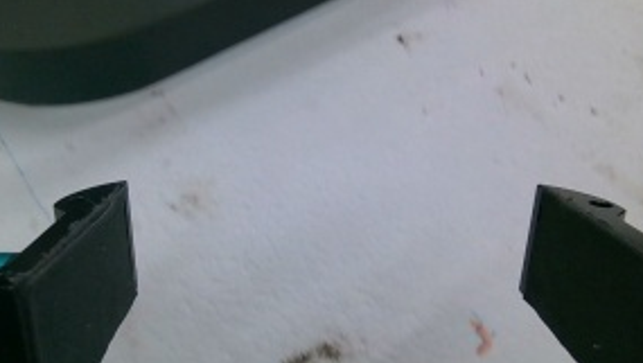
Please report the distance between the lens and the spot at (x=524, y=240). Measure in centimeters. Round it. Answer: Approximately 18cm.
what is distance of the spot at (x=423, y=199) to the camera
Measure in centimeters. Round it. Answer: Approximately 19cm.
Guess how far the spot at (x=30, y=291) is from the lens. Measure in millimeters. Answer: Approximately 60mm.
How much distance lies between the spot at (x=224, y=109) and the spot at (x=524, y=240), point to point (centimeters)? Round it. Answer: Approximately 13cm.
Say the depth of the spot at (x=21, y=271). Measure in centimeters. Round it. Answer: Approximately 6cm.
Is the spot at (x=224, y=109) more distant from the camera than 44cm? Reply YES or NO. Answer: NO.
